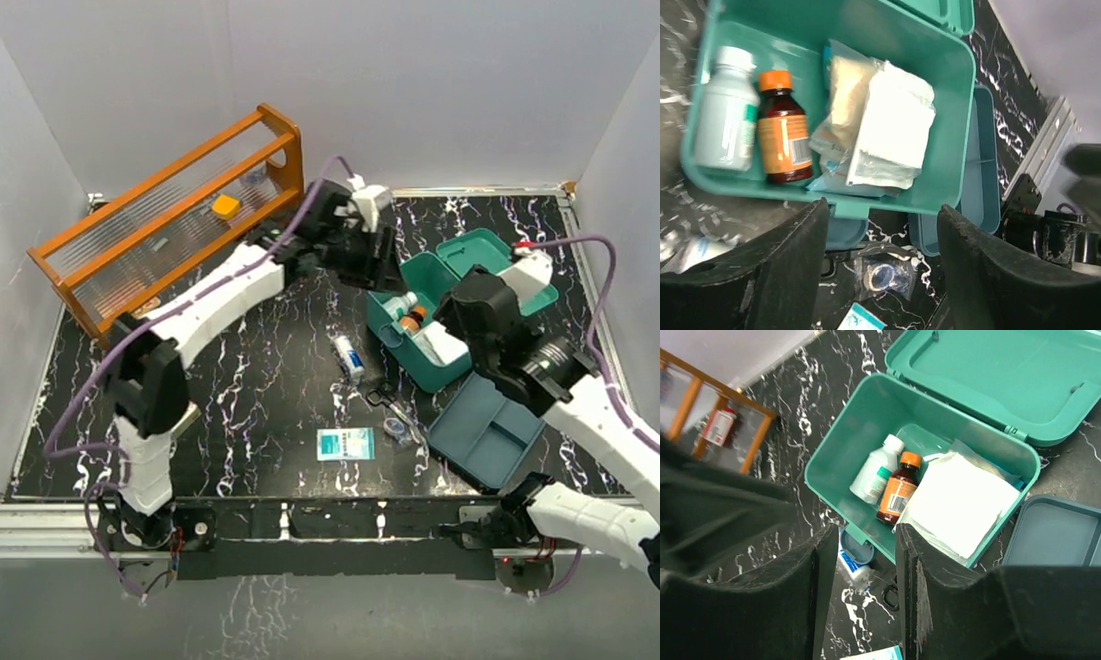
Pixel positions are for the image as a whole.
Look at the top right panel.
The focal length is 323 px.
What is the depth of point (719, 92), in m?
0.248
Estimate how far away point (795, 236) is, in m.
0.098
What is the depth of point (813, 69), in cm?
33.4
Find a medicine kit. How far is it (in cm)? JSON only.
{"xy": [950, 107], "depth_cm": 31.2}
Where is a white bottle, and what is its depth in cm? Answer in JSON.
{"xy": [725, 120], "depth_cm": 25.0}
